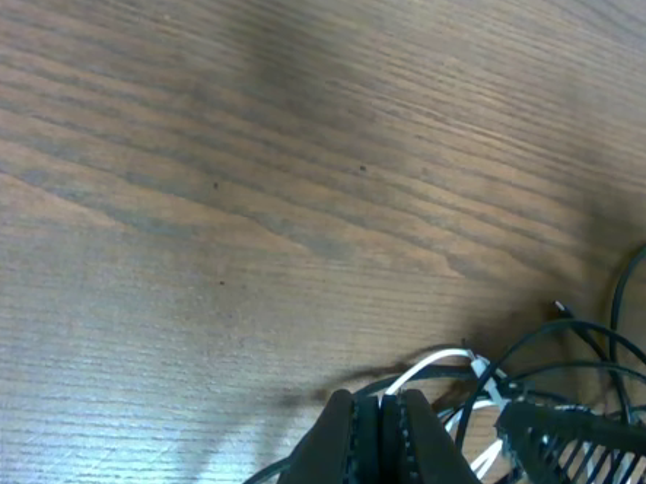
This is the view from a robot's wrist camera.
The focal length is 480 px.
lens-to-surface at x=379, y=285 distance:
10.0 inches
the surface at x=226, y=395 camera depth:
9.0 inches
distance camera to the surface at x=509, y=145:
11.3 inches
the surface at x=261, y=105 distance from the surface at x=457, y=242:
5.2 inches
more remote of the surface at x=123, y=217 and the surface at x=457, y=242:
The surface at x=457, y=242
